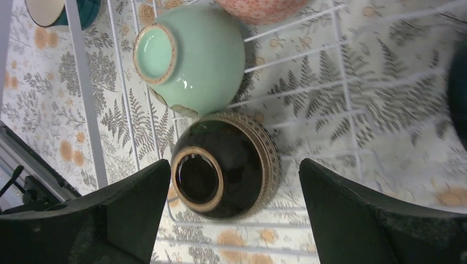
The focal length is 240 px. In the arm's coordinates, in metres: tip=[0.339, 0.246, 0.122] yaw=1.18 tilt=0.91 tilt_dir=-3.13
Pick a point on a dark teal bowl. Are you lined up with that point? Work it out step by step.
Dark teal bowl: at (54, 18)
Spot straight below the gripper: (271, 150)
Offset right in the image ≈ -0.292 m
Offset up in the image ≈ 0.162 m
Image right, in the arm's axes = (cos(yaw), sin(yaw)) = (cos(1.18), sin(1.18)) = (0.381, 0.925)
Image up, in the arm's axes = (-sin(yaw), cos(yaw)) = (-0.925, 0.381)
Move = offset right × image right + offset up × image up = -0.292 × (0.381, 0.925) + 0.162 × (-0.925, 0.381) = (-0.261, -0.208) m
Target = tip + move = (0.339, 0.246) + (-0.261, -0.208) = (0.078, 0.038) m
Length of the move = √((-0.261)² + (-0.208)²) = 0.334 m
Lined up (within 0.02 m)? 0.334 ≥ 0.02, so no
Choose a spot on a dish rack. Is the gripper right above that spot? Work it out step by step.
Dish rack: at (356, 150)
Spot straight below the gripper: (271, 150)
Offset right in the image ≈ 0.068 m
Offset up in the image ≈ -0.002 m
Image right, in the arm's axes = (cos(yaw), sin(yaw)) = (cos(1.18), sin(1.18)) = (0.381, 0.925)
Image up, in the arm's axes = (-sin(yaw), cos(yaw)) = (-0.925, 0.381)
Move = offset right × image right + offset up × image up = 0.068 × (0.381, 0.925) + (-0.002) × (-0.925, 0.381) = (0.028, 0.062) m
Target = tip + move = (0.339, 0.246) + (0.028, 0.062) = (0.367, 0.308) m
Length of the move = √(0.028² + 0.062²) = 0.068 m
Lined up (within 0.02 m)? 0.068 ≥ 0.02, so no
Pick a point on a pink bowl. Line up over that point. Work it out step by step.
Pink bowl: at (258, 12)
Spot straight below the gripper: (271, 150)
Offset right in the image ≈ -0.007 m
Offset up in the image ≈ 0.116 m
Image right, in the arm's axes = (cos(yaw), sin(yaw)) = (cos(1.18), sin(1.18)) = (0.381, 0.925)
Image up, in the arm's axes = (-sin(yaw), cos(yaw)) = (-0.925, 0.381)
Move = offset right × image right + offset up × image up = -0.007 × (0.381, 0.925) + 0.116 × (-0.925, 0.381) = (-0.110, 0.038) m
Target = tip + move = (0.339, 0.246) + (-0.110, 0.038) = (0.229, 0.284) m
Length of the move = √((-0.110)² + 0.038²) = 0.116 m
Already lined up (within 0.02 m)? 0.116 ≥ 0.02, so no
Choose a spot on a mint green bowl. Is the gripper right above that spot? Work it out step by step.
Mint green bowl: at (189, 52)
Spot straight below the gripper: (271, 150)
Offset right in the image ≈ -0.061 m
Offset up in the image ≈ 0.084 m
Image right, in the arm's axes = (cos(yaw), sin(yaw)) = (cos(1.18), sin(1.18)) = (0.381, 0.925)
Image up, in the arm's axes = (-sin(yaw), cos(yaw)) = (-0.925, 0.381)
Move = offset right × image right + offset up × image up = -0.061 × (0.381, 0.925) + 0.084 × (-0.925, 0.381) = (-0.101, -0.024) m
Target = tip + move = (0.339, 0.246) + (-0.101, -0.024) = (0.238, 0.222) m
Length of the move = √((-0.101)² + (-0.024)²) = 0.104 m
Lined up (within 0.02 m)? 0.104 ≥ 0.02, so no
